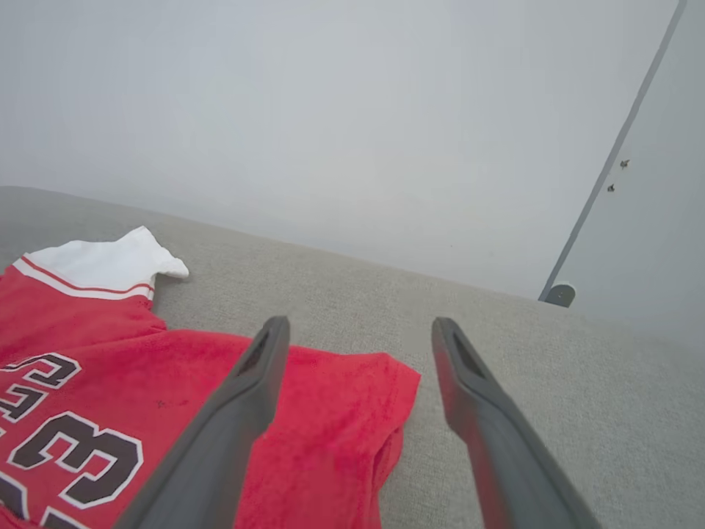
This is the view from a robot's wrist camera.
1. please estimate depth for the spot at (383, 134)
I need it in millimetres. Format: JSON
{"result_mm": 530}
2. Distance from camera: which is greater, the spot at (326, 416) or the spot at (407, 258)? Format: JSON
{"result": "spot at (407, 258)"}
3. Quick one: depth of the spot at (128, 442), in millimetres? Format: JSON
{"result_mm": 222}
4. What distance is the spot at (67, 292) from the camera at, in millimetres? Format: JSON
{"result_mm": 323}
5. Of the spot at (313, 384) and the spot at (469, 192), is the latter farther from the camera? Format: JSON
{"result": true}
